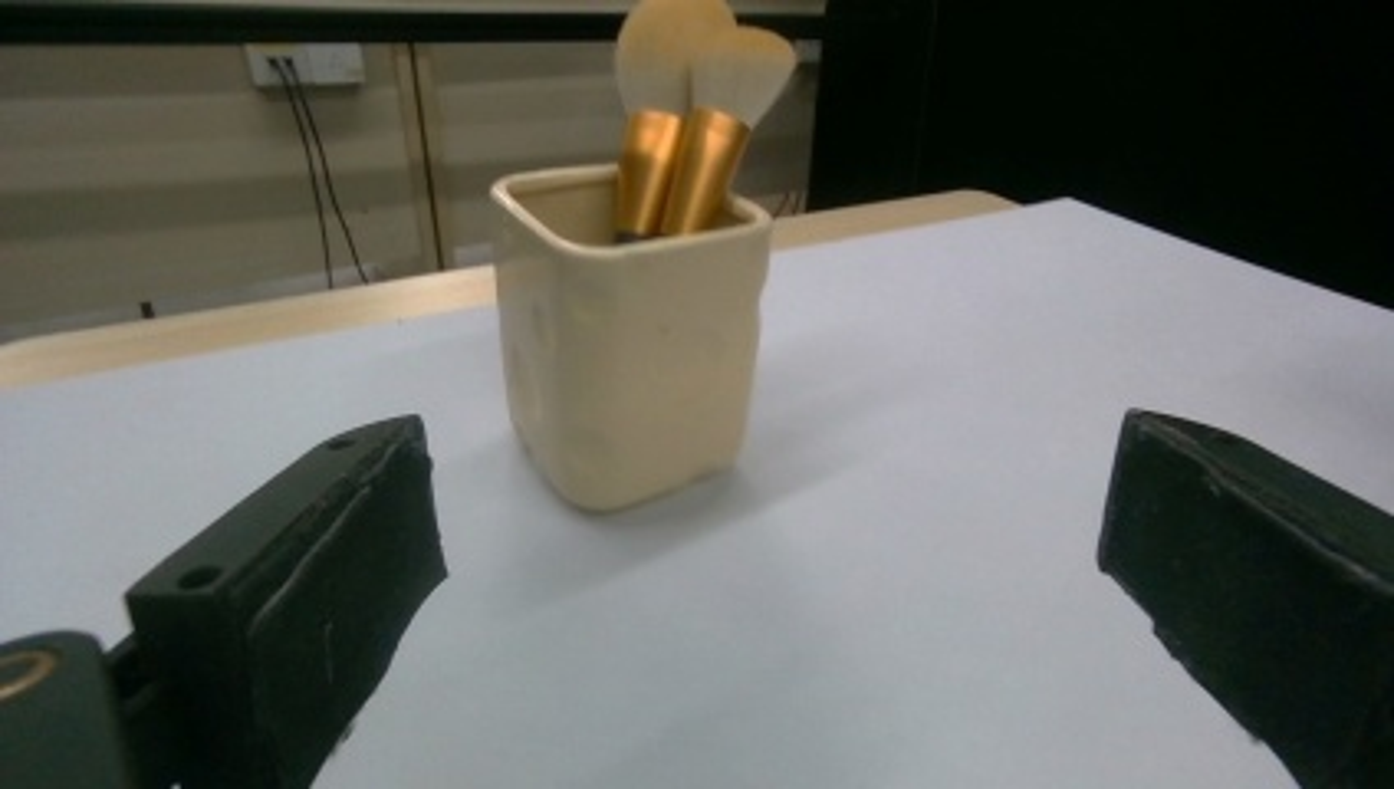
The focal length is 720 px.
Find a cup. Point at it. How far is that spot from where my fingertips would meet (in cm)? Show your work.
Where the fingertips would meet: pixel (758, 442), depth ≈ 11.4 cm
Cup: pixel (626, 317), depth ≈ 22.3 cm
Forward = object depth - fingertip depth = 22.3 - 11.4 = 10.9 cm
Right of the fingertips ≈ -3.2 cm
Down from the fingertips ≈ -3.2 cm
Distance = √(forward² + right² + down²) = √(10.9² + (-3.2)² + (-3.2)²) = 11.8 cm
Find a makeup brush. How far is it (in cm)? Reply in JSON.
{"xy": [741, 64], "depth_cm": 24.1}
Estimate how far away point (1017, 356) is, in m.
0.404
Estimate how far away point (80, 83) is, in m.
1.049
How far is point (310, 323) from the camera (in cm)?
41.8
